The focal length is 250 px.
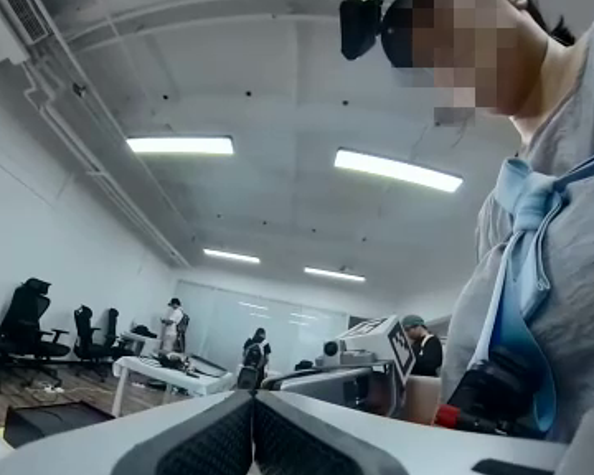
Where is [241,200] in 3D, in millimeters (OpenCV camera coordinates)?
(-989, -691, 4470)

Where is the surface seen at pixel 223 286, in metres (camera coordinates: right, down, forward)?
(-1.670, 1.107, 5.445)

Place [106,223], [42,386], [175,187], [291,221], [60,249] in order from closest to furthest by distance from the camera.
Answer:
[42,386] < [60,249] < [106,223] < [175,187] < [291,221]

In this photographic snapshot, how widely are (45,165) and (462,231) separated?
612.4 centimetres

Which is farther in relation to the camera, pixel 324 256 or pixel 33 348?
pixel 324 256

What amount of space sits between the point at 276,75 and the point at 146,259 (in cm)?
423.2

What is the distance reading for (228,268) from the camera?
5.642 meters

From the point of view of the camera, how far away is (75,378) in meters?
2.145

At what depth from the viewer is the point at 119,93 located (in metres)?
2.476

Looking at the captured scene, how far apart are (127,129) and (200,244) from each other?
10.823 feet

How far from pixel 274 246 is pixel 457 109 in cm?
449.7

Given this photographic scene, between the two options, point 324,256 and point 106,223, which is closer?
point 106,223

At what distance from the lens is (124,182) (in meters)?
3.454

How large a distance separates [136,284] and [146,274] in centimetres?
35.4

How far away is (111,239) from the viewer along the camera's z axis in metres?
3.521

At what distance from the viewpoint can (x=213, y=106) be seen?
272.2cm

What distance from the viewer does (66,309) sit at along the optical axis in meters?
2.531

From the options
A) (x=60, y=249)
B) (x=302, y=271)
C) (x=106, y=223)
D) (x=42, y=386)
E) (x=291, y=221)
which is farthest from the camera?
(x=302, y=271)

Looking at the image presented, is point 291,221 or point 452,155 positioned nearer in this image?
point 452,155

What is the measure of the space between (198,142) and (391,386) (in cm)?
249.1

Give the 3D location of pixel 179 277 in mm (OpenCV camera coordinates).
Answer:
(-2801, 932, 5440)

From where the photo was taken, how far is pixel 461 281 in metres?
3.610

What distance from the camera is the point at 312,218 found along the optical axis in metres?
4.738
